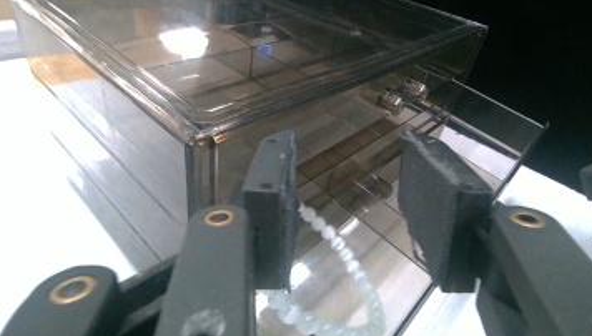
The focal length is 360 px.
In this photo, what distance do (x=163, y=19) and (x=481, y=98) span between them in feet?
0.692

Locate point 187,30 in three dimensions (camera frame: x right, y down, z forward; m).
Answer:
(-0.045, -0.057, 0.150)

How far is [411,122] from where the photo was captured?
8.64 inches

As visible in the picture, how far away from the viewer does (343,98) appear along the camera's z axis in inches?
5.51

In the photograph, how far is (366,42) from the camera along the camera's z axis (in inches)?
6.75

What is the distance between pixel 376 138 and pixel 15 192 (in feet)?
0.658

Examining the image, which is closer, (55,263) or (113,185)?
(113,185)

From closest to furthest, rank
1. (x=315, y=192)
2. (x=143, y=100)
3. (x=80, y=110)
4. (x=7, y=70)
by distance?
1. (x=143, y=100)
2. (x=80, y=110)
3. (x=315, y=192)
4. (x=7, y=70)

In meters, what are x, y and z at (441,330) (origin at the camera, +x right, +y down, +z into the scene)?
(0.072, 0.080, 0.177)

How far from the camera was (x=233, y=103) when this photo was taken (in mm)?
109

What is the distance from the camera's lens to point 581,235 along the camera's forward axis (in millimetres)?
245

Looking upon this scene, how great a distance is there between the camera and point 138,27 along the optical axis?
0.145 meters

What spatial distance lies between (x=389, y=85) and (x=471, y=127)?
0.432ft

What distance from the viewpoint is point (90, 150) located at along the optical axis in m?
0.155

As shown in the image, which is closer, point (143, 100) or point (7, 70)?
point (143, 100)

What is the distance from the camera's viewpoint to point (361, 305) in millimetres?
181

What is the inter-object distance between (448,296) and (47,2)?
9.24 inches
